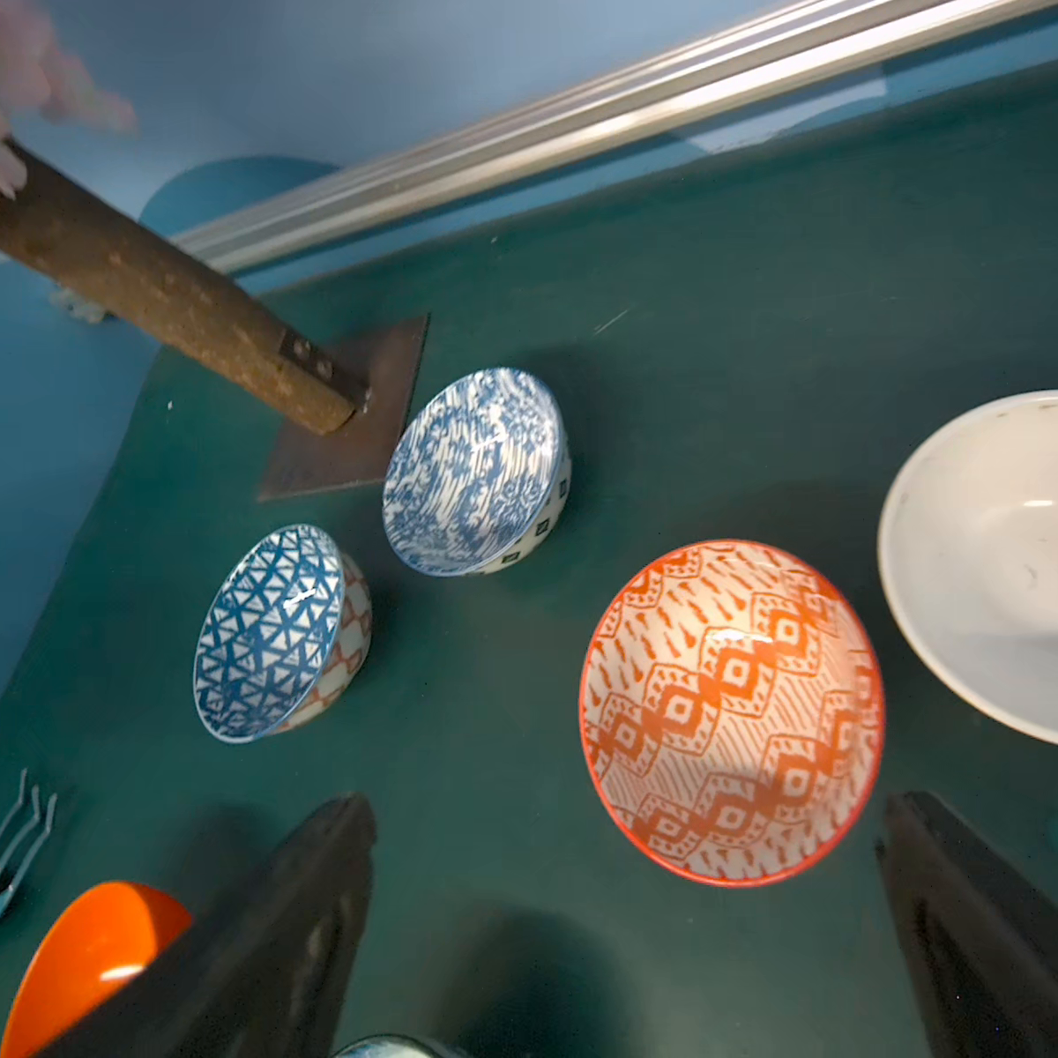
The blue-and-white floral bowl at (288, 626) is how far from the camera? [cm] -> around 38.1 cm
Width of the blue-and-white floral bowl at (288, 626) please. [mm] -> around 121 mm
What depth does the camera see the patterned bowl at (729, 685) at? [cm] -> around 27.3 cm
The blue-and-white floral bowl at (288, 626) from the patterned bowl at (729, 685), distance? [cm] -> around 28.4 cm
